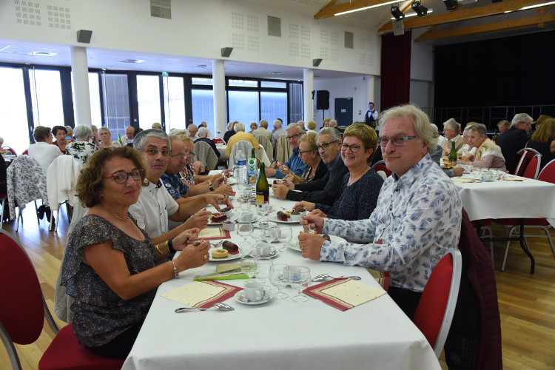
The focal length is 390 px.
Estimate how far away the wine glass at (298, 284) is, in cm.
145.6
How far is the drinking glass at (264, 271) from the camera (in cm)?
153.6
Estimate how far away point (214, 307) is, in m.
1.316
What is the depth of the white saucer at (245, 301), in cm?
136.1
